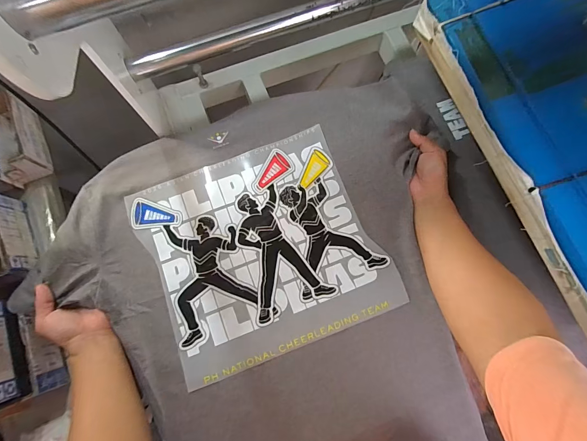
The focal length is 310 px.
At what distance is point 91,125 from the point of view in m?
0.653

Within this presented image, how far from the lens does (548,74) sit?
0.390 metres

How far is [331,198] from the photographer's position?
483 millimetres

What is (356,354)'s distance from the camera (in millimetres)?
433

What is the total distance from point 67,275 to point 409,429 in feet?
1.755

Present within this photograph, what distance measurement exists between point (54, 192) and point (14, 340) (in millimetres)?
300

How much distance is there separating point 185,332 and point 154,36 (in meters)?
0.581

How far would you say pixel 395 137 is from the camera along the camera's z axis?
1.590 ft

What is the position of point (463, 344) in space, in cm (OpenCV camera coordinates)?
(19.6, 14.3, 35.4)

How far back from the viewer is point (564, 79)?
15.53 inches

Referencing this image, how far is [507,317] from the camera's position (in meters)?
0.327

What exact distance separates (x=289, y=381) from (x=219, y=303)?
14.7 centimetres

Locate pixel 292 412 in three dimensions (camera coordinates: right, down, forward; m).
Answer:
(-0.001, 0.261, 0.417)

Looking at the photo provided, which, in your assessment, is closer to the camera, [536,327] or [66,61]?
[66,61]

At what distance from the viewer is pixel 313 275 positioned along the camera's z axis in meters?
0.457

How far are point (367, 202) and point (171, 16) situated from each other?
55.4 cm

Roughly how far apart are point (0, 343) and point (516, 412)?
0.673m

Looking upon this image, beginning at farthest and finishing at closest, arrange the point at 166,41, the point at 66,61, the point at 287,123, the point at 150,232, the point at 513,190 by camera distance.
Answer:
the point at 166,41, the point at 287,123, the point at 150,232, the point at 513,190, the point at 66,61

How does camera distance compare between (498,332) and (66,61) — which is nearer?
(66,61)

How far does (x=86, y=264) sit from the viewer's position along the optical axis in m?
0.456

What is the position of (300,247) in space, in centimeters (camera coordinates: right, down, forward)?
(1.1, 4.2, 46.7)

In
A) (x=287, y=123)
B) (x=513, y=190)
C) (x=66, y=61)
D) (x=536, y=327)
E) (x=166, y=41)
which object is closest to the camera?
(x=66, y=61)

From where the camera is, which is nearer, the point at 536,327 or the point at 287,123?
the point at 536,327
